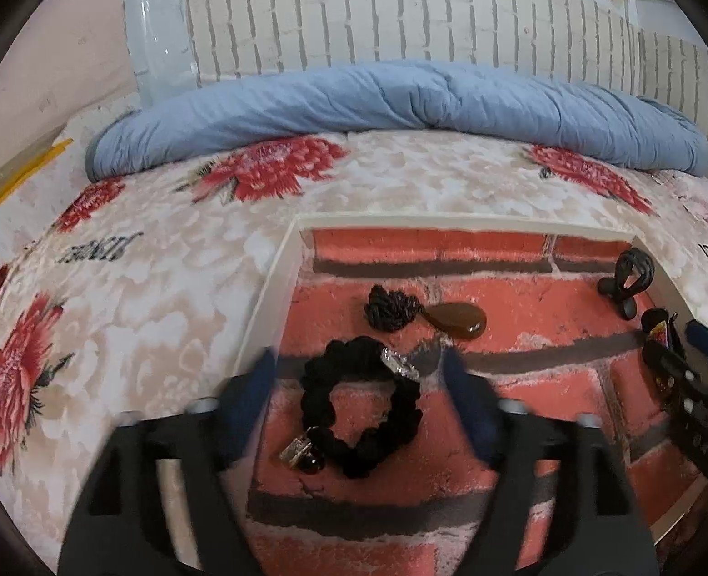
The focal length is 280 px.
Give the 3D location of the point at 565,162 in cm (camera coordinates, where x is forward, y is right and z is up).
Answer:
(37.6, 39.7, 23.3)

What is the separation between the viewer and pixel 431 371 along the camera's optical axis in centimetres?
13.9

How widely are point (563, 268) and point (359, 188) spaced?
0.223 m

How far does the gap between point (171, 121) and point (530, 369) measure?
0.747m

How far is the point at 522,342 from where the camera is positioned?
145 millimetres

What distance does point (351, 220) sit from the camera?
0.650ft

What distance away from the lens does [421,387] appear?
13.3 cm

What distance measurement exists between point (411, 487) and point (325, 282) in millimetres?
138

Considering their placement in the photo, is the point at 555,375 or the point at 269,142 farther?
the point at 269,142

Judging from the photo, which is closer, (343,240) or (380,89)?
(343,240)

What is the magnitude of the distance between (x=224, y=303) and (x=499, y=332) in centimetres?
18.2

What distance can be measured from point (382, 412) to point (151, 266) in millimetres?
252

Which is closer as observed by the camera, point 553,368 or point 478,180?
point 553,368

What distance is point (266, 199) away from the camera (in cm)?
29.9

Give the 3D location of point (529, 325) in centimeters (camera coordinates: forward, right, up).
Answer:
(15.2, 11.1, -2.5)

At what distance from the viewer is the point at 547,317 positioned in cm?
15.5

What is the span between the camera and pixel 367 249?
206mm

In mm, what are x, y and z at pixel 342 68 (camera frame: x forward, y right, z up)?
(449, -26, 450)

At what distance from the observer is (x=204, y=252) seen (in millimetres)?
232

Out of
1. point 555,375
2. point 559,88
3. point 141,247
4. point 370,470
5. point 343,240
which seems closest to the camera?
point 370,470

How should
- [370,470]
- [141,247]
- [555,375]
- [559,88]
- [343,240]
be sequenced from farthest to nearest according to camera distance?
1. [559,88]
2. [141,247]
3. [343,240]
4. [555,375]
5. [370,470]

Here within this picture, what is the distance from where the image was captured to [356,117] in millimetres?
459

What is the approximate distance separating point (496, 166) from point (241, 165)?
1.285ft
